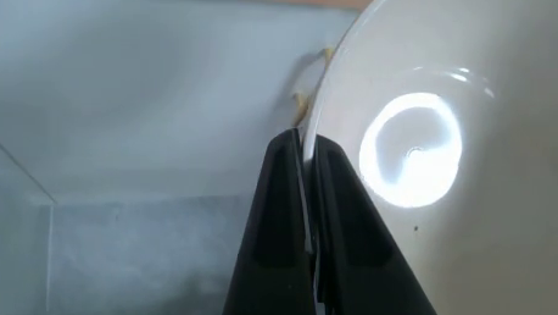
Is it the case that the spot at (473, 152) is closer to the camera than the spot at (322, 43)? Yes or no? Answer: Yes
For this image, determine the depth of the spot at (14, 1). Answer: 22.9 centimetres
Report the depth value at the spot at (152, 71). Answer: 33.0 centimetres
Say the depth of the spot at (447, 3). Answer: 13.7 centimetres
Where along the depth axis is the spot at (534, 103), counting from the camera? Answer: 16.2 centimetres
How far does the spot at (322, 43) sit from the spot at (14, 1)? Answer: 21.4 centimetres
